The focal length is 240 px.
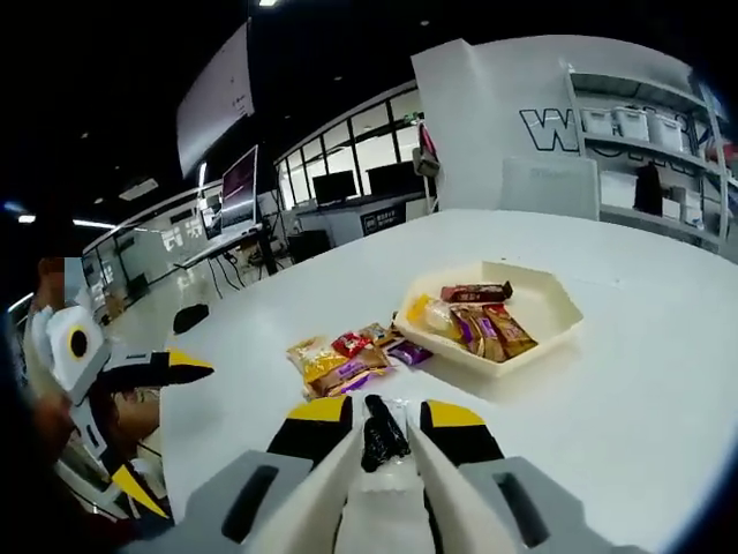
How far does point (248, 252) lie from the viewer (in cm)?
399.7

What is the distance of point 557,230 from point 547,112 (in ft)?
7.000

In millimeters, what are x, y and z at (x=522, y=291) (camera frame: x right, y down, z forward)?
(192, 3, 296)

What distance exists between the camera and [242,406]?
0.200 metres

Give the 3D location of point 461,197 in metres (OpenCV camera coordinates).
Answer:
(0.851, -0.990, 2.406)

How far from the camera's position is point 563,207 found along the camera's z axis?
0.741 m

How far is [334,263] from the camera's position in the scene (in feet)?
1.909

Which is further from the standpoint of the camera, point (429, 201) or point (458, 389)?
point (429, 201)

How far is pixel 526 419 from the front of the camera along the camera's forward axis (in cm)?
14.3

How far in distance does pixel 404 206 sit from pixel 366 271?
2.120 meters

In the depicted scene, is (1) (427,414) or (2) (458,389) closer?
(1) (427,414)

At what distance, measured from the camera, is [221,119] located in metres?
0.443

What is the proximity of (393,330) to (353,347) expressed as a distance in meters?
0.052

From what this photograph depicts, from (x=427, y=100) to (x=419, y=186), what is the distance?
108.4 cm

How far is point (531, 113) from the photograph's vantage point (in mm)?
1611

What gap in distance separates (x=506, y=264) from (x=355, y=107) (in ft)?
14.121

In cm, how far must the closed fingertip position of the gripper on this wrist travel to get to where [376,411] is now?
3.1

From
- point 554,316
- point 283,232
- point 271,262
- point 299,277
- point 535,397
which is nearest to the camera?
point 535,397

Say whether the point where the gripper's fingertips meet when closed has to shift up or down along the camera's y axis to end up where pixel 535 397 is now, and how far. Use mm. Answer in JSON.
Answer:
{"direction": "down", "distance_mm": 34}

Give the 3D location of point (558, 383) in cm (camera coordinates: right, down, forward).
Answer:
(15.4, 8.2, 16.0)

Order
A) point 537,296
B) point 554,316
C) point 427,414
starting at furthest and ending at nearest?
point 537,296, point 554,316, point 427,414

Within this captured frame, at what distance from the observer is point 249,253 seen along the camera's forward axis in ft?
13.134

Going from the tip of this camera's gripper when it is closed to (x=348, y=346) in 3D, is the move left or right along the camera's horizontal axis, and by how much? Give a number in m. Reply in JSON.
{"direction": "left", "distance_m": 0.048}

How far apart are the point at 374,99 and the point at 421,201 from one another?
7.261ft

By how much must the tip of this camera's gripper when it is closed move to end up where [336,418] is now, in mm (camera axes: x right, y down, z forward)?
(-29, -6, -46)

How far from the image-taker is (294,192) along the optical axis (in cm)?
515.3

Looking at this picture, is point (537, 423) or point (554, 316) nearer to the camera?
point (537, 423)
